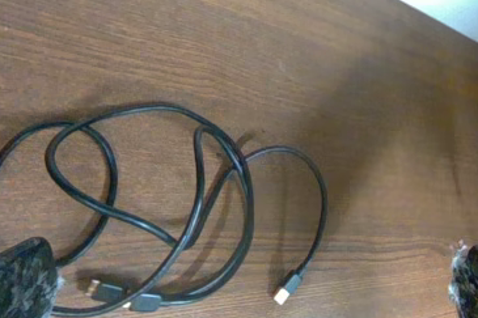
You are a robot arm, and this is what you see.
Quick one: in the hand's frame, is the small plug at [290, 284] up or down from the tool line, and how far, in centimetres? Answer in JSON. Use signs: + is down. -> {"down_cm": 24.4}
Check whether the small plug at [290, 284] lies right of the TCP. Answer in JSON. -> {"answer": true}
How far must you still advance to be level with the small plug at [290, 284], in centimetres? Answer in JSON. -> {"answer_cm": 21.6}
